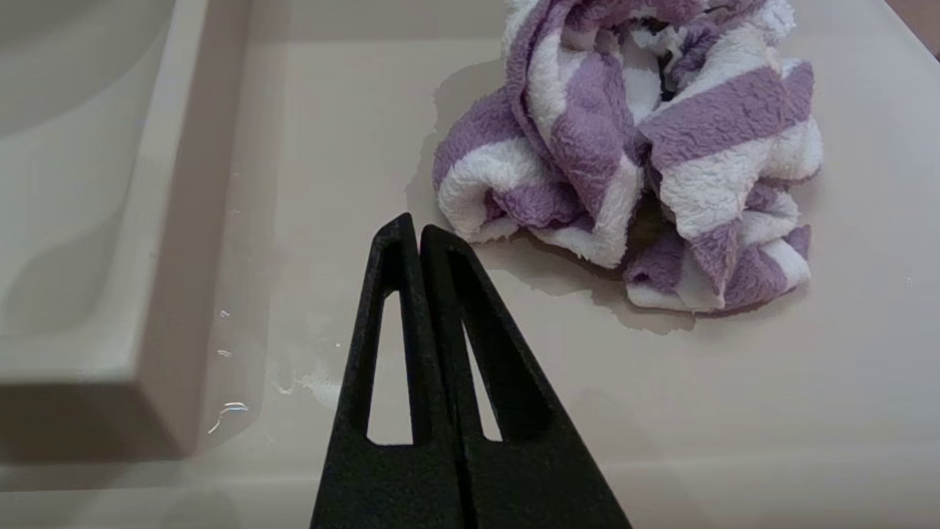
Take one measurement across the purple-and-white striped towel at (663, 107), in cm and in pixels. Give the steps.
Physical span ≈ 13.4 cm
Opposite edges: (503, 47), (820, 166)
Span in pixels = sqrt((820 - 503)^2 + (166 - 47)^2) = 339 px
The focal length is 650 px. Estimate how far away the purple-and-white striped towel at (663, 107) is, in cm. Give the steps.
Depth = focal length * physical span / span in pixels = 650 * 13.4 / 339 = 25.7 cm
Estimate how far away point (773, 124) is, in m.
0.22
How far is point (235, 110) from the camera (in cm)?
31.1
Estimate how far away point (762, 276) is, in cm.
23.0
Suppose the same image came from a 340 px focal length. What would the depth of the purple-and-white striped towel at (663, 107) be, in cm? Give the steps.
Depth = focal length * physical span / span in pixels = 340 * 13.4 / 339 = 13.4 cm
